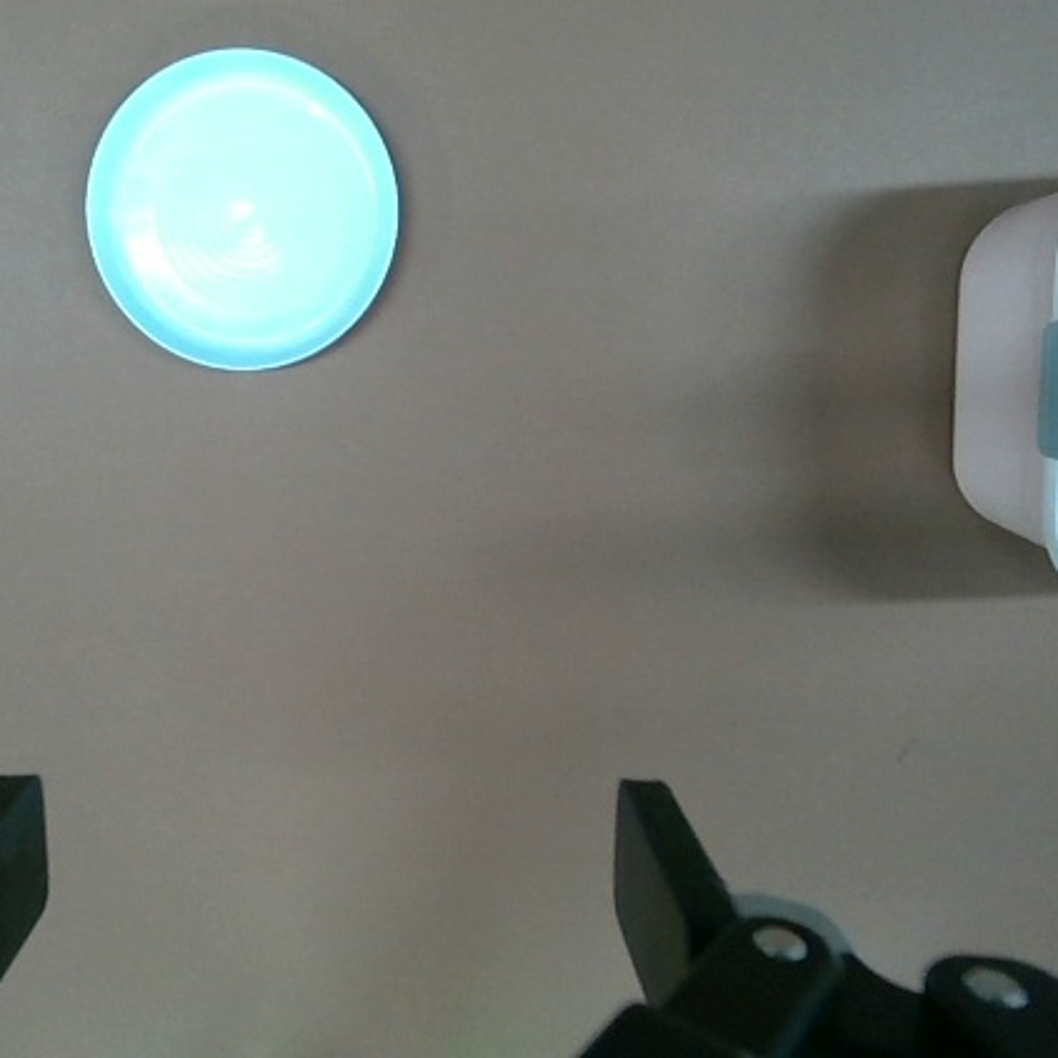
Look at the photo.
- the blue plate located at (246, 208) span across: 18.5 centimeters
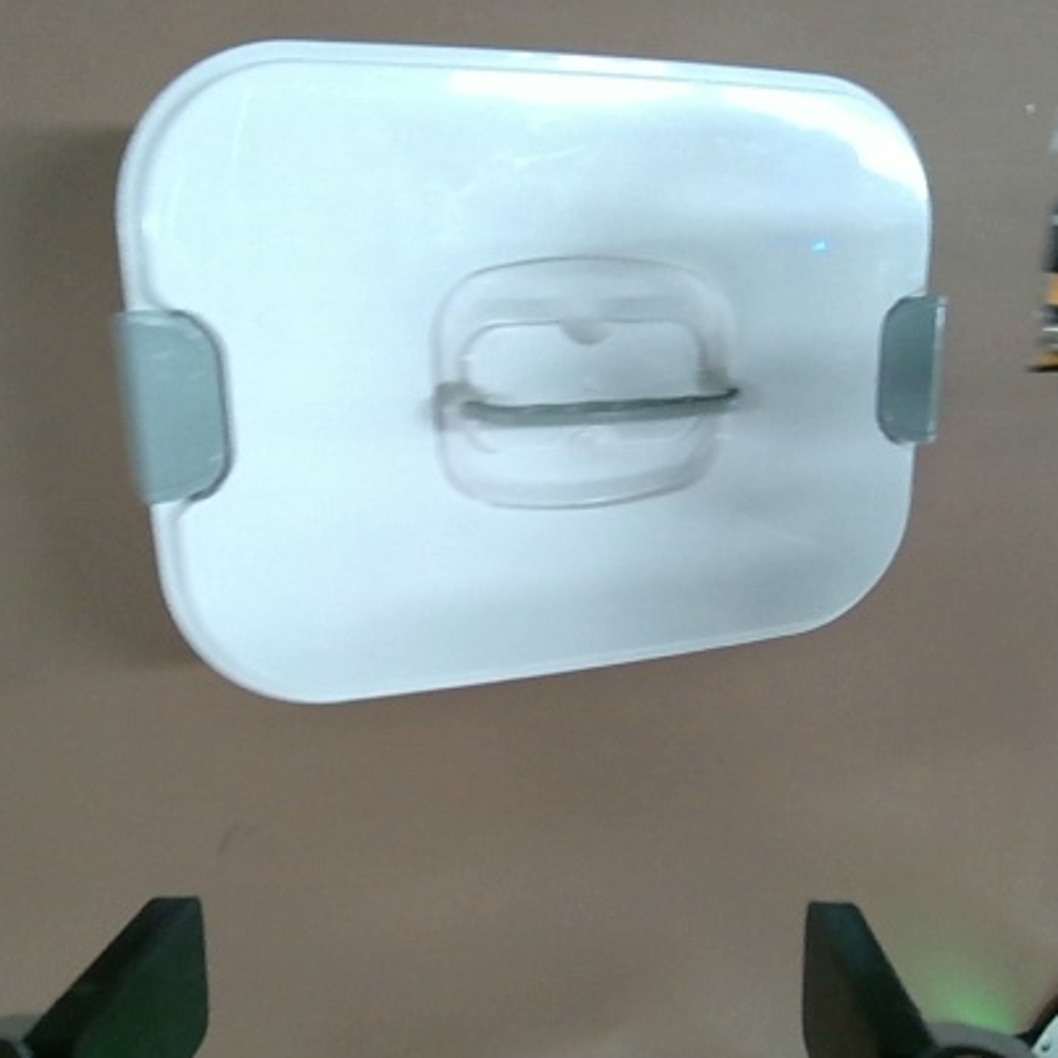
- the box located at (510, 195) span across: 30.1 centimeters
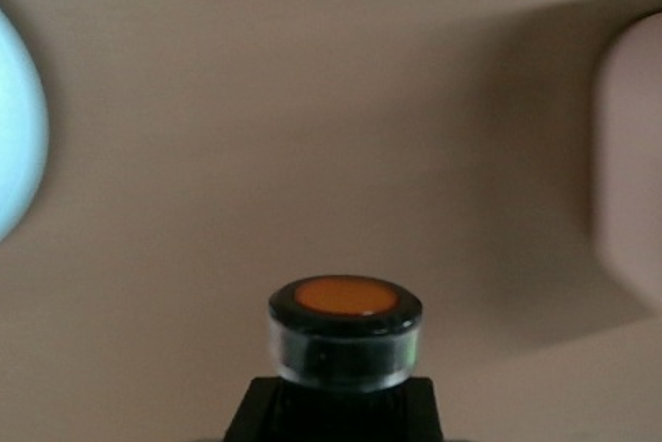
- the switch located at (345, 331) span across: 3.2 centimeters
